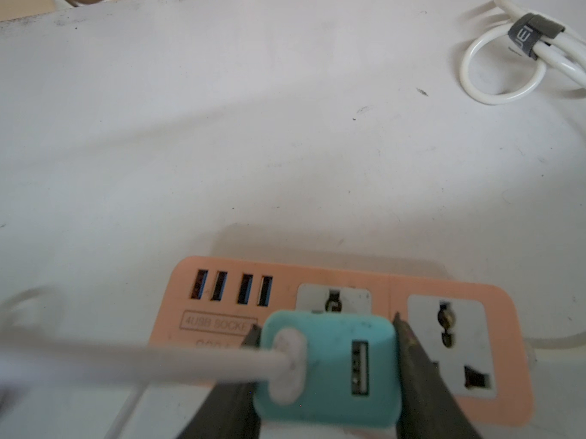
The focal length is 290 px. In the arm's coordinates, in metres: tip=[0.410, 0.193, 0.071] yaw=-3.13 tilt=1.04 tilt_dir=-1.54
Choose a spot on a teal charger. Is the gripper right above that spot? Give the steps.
Teal charger: pixel (332, 367)
Where the gripper would land: (324, 344)
Offset right in the image ≈ 0.003 m
Offset up in the image ≈ -0.007 m
Image right, in the arm's axes = (cos(yaw), sin(yaw)) = (cos(-3.13), sin(-3.13)) = (-1.000, -0.012)
Image up, in the arm's axes = (-sin(yaw), cos(yaw)) = (0.012, -1.000)
Move = offset right × image right + offset up × image up = 0.003 × (-1.000, -0.012) + (-0.007) × (0.012, -1.000) = (-0.003, 0.007) m
Target = tip + move = (0.410, 0.193) + (-0.003, 0.007) = (0.407, 0.200) m
Distance to move = √((-0.003)² + 0.007²) = 0.008 m
Lined up (within 0.02 m)? 0.008 < 0.02, so yes
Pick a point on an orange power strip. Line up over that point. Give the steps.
Orange power strip: pixel (506, 328)
Where the gripper would land: (324, 344)
Offset right in the image ≈ 0.079 m
Offset up in the image ≈ 0.009 m
Image right, in the arm's axes = (cos(yaw), sin(yaw)) = (cos(-3.13), sin(-3.13)) = (-1.000, -0.012)
Image up, in the arm's axes = (-sin(yaw), cos(yaw)) = (0.012, -1.000)
Move = offset right × image right + offset up × image up = 0.079 × (-1.000, -0.012) + 0.009 × (0.012, -1.000) = (-0.079, -0.010) m
Target = tip + move = (0.410, 0.193) + (-0.079, -0.010) = (0.331, 0.183) m
Distance to move = √((-0.079)² + (-0.010)²) = 0.080 m
Lined up to begin with (within 0.02 m)? 0.080 ≥ 0.02, so no
